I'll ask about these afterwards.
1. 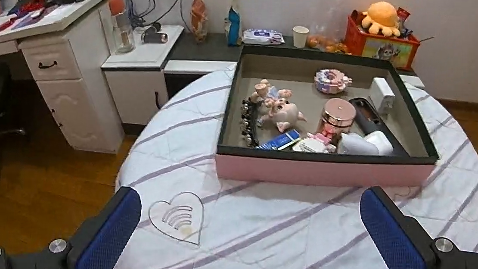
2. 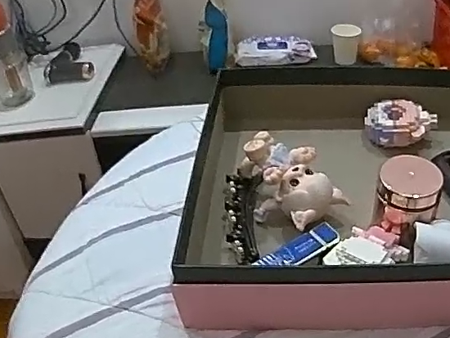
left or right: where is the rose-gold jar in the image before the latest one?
right
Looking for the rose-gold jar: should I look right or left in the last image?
right
